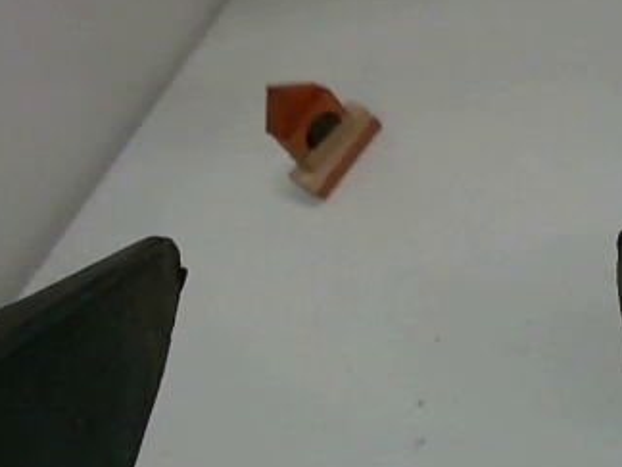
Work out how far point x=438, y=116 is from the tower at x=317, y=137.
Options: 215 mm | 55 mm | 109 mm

109 mm

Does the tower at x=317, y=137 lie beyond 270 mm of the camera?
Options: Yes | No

Yes

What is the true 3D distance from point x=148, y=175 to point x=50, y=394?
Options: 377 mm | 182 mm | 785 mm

785 mm

